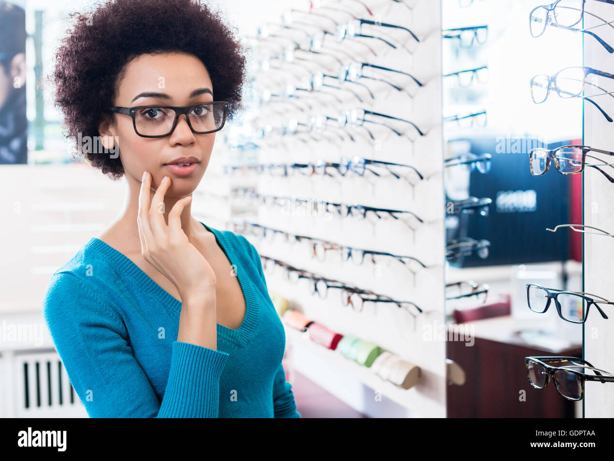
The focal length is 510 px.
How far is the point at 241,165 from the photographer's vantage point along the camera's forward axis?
185 cm

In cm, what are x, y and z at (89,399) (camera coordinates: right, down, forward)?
(-26, 20, 60)

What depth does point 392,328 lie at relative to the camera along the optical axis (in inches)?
47.0

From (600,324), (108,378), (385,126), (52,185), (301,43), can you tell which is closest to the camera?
(108,378)

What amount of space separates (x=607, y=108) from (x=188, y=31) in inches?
23.7

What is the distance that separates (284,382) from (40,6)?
2202 mm

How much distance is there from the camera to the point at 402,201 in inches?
45.0

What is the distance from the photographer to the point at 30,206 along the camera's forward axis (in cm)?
228

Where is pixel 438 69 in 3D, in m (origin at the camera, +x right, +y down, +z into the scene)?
(0.27, -0.33, 1.03)

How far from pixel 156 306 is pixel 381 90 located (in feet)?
2.54

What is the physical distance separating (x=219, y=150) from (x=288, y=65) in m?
0.59

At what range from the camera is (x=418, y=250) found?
1.10 m

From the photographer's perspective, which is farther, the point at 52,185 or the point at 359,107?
the point at 52,185

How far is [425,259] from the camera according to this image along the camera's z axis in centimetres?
108

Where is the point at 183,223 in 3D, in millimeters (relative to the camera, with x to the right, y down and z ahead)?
(-194, -11, 797)

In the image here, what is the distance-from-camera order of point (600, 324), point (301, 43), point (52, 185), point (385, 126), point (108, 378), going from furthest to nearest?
point (52, 185), point (301, 43), point (385, 126), point (600, 324), point (108, 378)

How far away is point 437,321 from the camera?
106 centimetres

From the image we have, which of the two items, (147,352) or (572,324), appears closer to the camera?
(147,352)

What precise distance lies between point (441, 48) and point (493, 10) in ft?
0.41

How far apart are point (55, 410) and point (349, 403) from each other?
145 cm

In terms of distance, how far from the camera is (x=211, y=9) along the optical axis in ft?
2.86

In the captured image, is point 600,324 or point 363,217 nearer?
point 600,324

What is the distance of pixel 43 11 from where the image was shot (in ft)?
7.53
